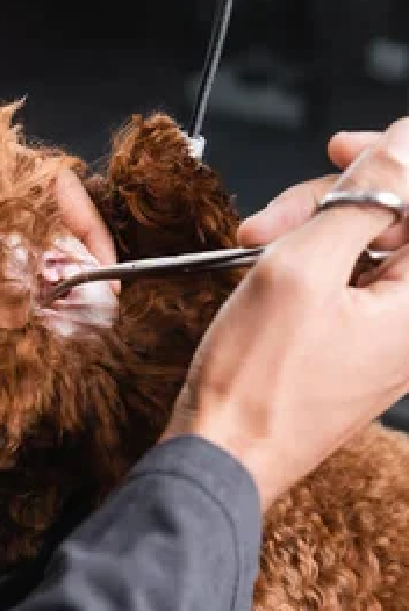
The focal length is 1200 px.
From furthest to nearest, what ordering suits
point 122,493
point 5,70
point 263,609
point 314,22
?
point 5,70
point 314,22
point 263,609
point 122,493

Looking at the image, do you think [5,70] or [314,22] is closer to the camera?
[314,22]

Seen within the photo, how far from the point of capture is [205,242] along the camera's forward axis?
25.5 inches

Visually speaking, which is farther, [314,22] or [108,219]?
[314,22]

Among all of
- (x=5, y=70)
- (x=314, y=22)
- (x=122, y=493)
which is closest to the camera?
(x=122, y=493)

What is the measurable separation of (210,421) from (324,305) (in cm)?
7

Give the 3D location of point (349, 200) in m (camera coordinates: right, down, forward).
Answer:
(0.06, -0.04, 0.52)

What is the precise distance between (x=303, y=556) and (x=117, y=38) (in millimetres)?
2387

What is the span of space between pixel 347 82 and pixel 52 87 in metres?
0.71

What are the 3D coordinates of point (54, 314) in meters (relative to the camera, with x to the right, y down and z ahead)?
(-0.08, 0.01, 0.66)

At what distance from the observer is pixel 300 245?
0.50 m

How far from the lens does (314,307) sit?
0.48m

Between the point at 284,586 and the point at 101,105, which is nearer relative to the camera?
the point at 284,586

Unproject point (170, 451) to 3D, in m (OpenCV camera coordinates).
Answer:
(-0.01, 0.06, 0.46)

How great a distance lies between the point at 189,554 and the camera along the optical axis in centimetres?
44

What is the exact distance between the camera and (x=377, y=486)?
2.32ft

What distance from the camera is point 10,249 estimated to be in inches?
25.2

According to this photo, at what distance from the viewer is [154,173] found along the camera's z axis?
2.18ft

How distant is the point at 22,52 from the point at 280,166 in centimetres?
90

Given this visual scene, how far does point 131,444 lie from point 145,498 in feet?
0.68

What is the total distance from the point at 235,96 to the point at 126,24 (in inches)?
25.7

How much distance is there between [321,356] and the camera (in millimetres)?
490

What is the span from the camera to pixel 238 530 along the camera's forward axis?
45cm
